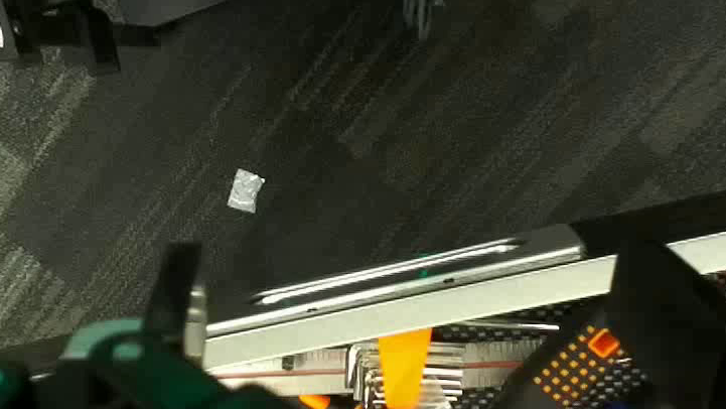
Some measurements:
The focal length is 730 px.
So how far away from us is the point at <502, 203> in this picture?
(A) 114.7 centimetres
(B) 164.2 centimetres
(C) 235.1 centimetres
(A)
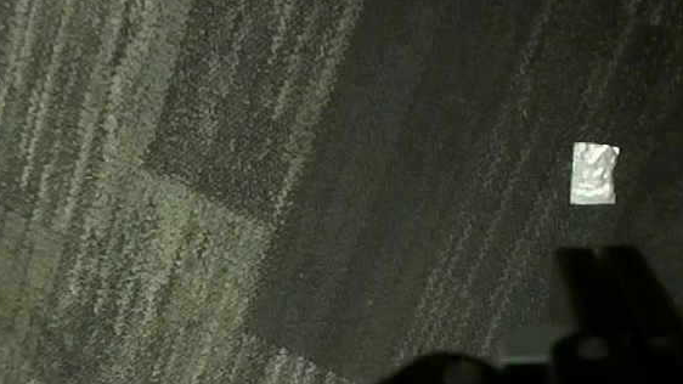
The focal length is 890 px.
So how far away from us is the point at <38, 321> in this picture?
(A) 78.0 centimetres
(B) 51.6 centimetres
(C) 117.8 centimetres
(C)
